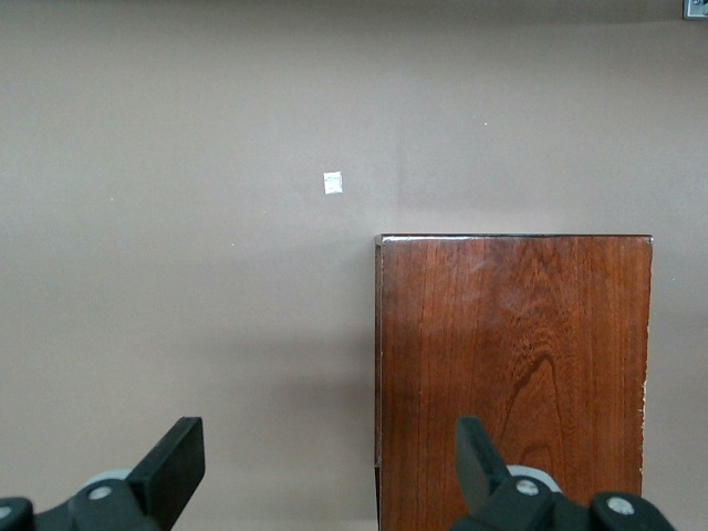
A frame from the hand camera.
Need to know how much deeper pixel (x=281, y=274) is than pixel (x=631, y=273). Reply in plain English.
Approximately 20.8 centimetres.
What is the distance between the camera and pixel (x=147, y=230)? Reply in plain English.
Estimated at 60.4 centimetres.
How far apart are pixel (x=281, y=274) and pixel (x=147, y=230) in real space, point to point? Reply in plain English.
Just about 19.9 centimetres.
